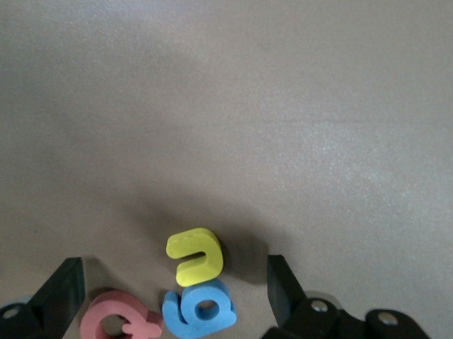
**If y grows downward from the top of the photo, does the yellow curved letter at (x=214, y=256) have a bigger y than the pink letter at (x=118, y=316)?**
No.

**If you had to point to where the pink letter at (x=118, y=316) is, would you point right or left of centre?**
Left.

**If something were placed exactly halfway between the pink letter at (x=118, y=316) and the blue rounded letter at (x=200, y=310), would it appear to the right of the pink letter at (x=118, y=316)?**
Yes.

**If you spun the picture half a turn, which of the pink letter at (x=118, y=316) or the yellow curved letter at (x=214, y=256) would sit higher in the frame?**
The pink letter.

